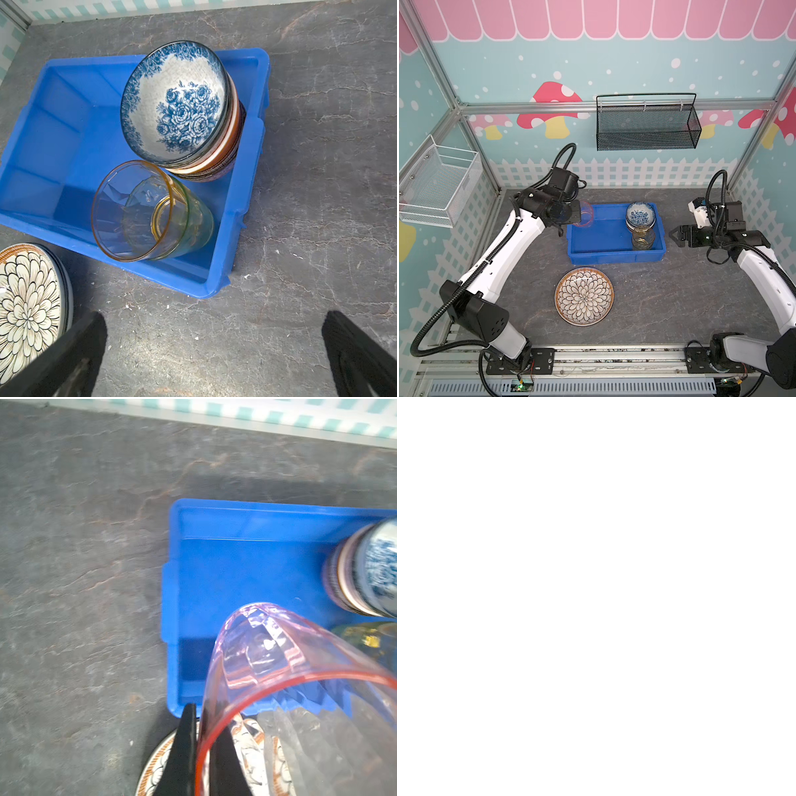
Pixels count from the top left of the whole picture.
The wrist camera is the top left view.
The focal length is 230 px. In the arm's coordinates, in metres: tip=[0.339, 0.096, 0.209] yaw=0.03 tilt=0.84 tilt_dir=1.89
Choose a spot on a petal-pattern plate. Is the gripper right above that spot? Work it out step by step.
Petal-pattern plate: pixel (11, 313)
Spot straight below the gripper: (263, 296)
Error right in the image ≈ -0.396 m
Error up in the image ≈ -0.026 m
Image right, in the arm's axes = (cos(yaw), sin(yaw)) = (cos(0.03), sin(0.03)) = (1.000, 0.030)
Image up, in the arm's axes = (-sin(yaw), cos(yaw)) = (-0.030, 1.000)
Move = error right × image right + error up × image up = -0.396 × (1.000, 0.030) + (-0.026) × (-0.030, 1.000) = (-0.395, -0.038) m
Target = tip + move = (0.339, 0.096) + (-0.395, -0.038) = (-0.056, 0.058) m
Length of the move = √((-0.395)² + (-0.038)²) = 0.397 m
Lined up (within 0.02 m)? 0.397 ≥ 0.02, so no
